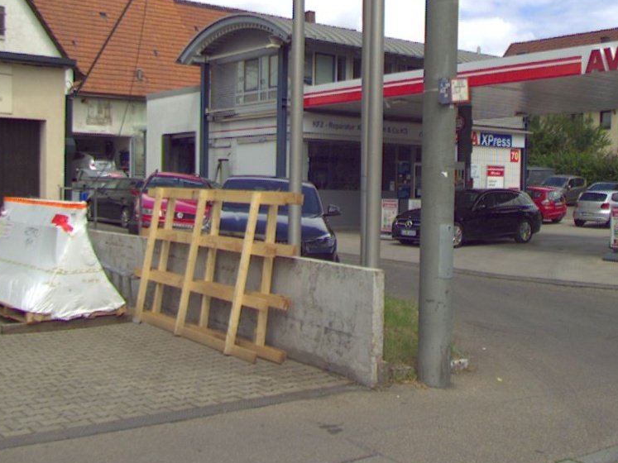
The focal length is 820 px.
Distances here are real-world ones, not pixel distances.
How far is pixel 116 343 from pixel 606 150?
146 ft

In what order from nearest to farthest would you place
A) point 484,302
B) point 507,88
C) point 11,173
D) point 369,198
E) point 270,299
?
point 270,299
point 369,198
point 484,302
point 11,173
point 507,88

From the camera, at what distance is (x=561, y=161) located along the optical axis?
48405 mm

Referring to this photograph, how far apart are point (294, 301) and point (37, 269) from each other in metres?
3.15

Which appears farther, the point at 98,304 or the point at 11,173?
the point at 11,173

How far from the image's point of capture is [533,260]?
17324mm

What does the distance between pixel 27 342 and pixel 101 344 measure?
0.71 metres

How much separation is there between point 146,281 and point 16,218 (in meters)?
1.82

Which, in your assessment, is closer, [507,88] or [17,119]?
[17,119]

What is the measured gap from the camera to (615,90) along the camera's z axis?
71.7 ft

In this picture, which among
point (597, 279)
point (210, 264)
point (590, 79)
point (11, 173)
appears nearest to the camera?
point (210, 264)

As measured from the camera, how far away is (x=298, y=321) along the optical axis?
7644mm

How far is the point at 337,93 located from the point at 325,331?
58.7 ft

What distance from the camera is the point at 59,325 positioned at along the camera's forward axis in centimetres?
881

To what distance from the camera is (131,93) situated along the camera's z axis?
39.2 meters

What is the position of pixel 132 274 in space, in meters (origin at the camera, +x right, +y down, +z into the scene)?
(-2.13, 0.50, 9.87)

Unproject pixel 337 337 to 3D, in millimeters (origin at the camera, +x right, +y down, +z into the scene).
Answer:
(244, 885, 7153)

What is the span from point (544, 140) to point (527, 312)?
41.4 m

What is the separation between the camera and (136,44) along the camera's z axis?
4178 centimetres

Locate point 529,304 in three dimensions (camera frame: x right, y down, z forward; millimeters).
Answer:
(3086, 985, 11701)

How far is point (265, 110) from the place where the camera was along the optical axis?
2727 centimetres

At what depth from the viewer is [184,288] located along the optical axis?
28.5 feet

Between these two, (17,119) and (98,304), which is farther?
(17,119)
